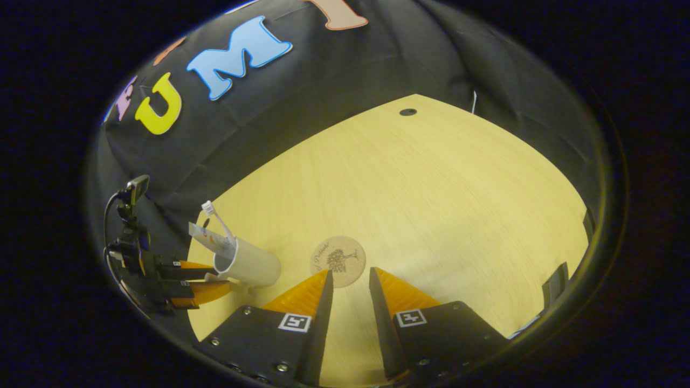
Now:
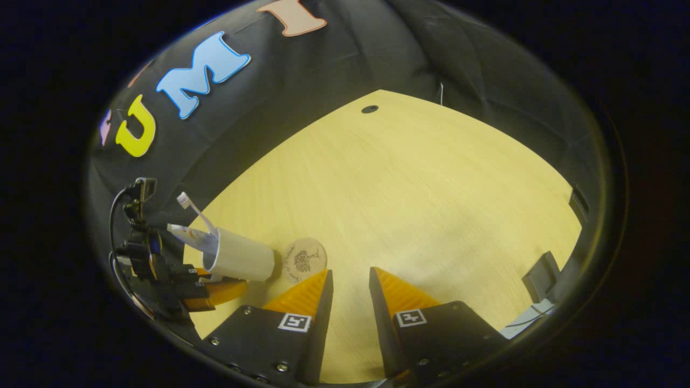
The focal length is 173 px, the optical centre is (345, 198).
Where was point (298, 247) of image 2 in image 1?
[333, 245]
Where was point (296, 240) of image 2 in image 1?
[330, 238]
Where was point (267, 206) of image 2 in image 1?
[296, 198]
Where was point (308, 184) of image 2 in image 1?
[345, 179]
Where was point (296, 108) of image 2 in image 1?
[332, 102]
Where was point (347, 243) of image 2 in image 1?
[387, 242]
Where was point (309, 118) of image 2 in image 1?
[344, 114]
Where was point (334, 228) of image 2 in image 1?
[373, 226]
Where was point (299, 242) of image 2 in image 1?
[334, 240]
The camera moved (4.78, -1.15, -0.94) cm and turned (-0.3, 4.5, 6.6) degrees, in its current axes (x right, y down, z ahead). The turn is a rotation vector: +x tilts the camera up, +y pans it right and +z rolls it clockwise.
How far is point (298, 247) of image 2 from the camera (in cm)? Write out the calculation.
Match in image 1: (333, 245)
Lens distortion: too large to triangulate
Depth ~ 29.3 cm
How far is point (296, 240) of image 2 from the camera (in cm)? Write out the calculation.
Match in image 1: (330, 238)
Lens distortion: too large to triangulate
Depth ~ 30.4 cm
